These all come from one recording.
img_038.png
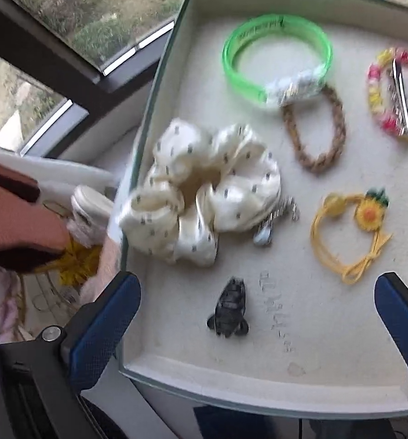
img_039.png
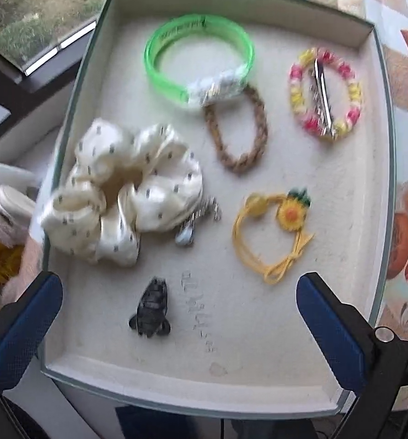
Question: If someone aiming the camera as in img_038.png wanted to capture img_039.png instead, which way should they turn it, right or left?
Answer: right

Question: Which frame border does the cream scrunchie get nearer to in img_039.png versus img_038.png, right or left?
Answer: left

